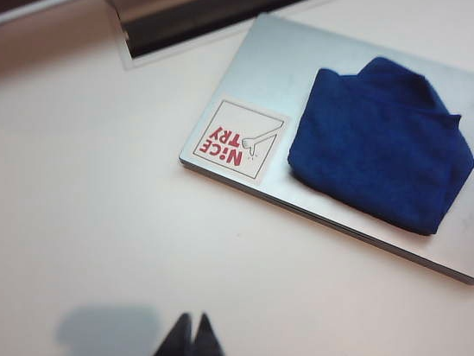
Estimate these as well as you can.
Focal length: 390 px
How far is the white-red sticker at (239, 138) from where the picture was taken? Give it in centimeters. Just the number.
43.8
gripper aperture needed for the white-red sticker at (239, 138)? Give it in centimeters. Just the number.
7.8
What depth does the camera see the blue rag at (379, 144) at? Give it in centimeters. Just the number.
39.9
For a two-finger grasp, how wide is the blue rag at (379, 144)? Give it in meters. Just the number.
0.167
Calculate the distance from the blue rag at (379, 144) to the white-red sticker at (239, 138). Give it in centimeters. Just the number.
14.7
